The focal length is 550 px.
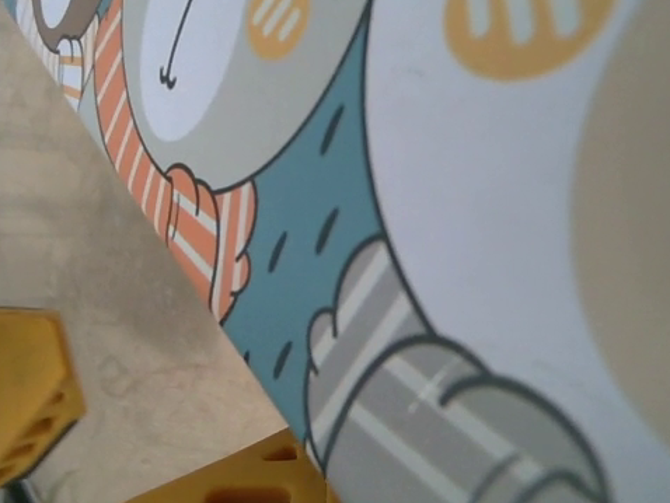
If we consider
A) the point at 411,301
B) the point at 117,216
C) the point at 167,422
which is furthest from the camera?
the point at 117,216

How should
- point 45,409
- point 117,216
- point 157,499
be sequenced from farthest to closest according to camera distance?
point 117,216 → point 45,409 → point 157,499

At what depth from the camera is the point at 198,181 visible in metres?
0.071

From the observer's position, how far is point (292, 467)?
2.91 inches

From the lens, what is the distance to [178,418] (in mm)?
214

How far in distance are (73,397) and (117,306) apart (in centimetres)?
12.0

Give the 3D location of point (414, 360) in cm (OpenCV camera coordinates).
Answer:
(0.6, 0.9, 4.5)

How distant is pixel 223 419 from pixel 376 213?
0.159m

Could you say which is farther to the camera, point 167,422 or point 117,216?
point 117,216

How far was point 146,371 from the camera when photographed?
23.7cm

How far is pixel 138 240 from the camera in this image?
9.58 inches

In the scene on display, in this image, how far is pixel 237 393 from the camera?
18.2 cm

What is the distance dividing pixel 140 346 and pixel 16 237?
24.9 centimetres

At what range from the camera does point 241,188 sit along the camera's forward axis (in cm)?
6.3

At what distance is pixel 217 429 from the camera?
0.629 ft

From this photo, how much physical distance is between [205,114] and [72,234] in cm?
28.2

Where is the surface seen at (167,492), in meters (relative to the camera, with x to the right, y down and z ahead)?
(-0.021, 0.030, 0.069)

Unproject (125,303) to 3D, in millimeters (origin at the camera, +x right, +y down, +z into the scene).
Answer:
(-98, 24, 255)

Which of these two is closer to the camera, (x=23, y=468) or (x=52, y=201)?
(x=23, y=468)

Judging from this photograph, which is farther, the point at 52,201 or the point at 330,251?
the point at 52,201

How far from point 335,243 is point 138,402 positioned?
0.224 m

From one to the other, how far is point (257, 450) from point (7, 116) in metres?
0.472

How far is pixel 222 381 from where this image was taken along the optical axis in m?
0.189
